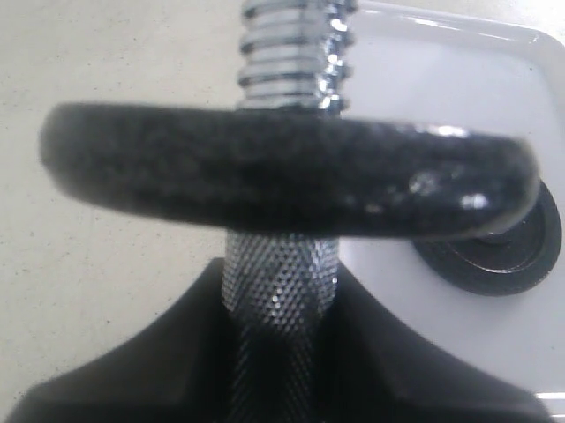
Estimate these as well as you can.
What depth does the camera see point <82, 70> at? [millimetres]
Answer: 266mm
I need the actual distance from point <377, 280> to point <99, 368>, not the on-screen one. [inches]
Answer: 7.5in
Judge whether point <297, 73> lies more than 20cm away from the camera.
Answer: no
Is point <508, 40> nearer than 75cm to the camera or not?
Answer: yes
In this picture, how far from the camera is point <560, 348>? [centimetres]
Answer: 23.4cm
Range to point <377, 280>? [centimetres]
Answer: 23.5cm
